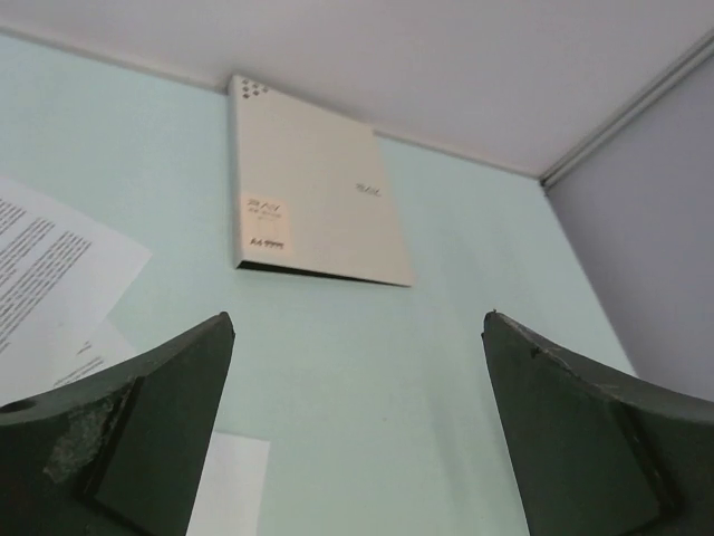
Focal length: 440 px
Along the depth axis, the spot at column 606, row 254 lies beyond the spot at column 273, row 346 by 439mm.
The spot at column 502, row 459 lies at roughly 505mm from the camera.
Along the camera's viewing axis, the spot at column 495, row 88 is 734mm out.
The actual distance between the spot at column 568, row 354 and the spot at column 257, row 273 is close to 403mm.
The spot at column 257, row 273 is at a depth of 473mm.
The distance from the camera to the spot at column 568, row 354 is 104mm.
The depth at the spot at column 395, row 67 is 655mm.
